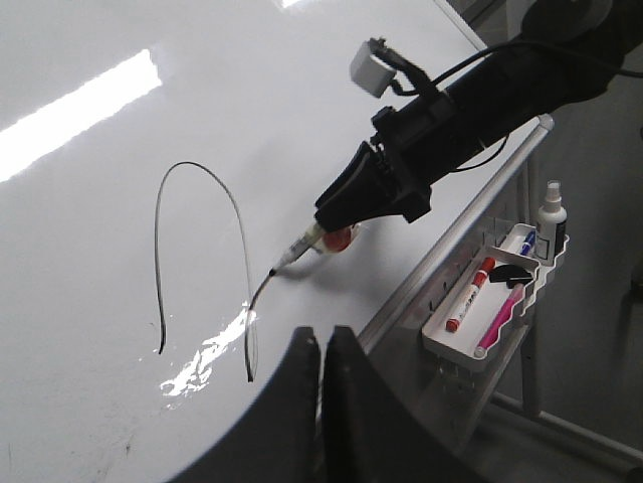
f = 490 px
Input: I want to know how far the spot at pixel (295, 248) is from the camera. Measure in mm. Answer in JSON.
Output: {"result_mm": 435}
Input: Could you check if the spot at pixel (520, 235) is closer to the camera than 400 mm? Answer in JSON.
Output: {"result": false}
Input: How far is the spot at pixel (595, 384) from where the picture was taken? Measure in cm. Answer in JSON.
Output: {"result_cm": 129.6}
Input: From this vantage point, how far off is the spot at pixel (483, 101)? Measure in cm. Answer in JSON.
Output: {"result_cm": 34.5}
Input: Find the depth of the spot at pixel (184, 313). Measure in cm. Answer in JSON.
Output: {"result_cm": 39.5}
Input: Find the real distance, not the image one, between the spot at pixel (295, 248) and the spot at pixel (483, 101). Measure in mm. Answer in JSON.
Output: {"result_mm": 194}
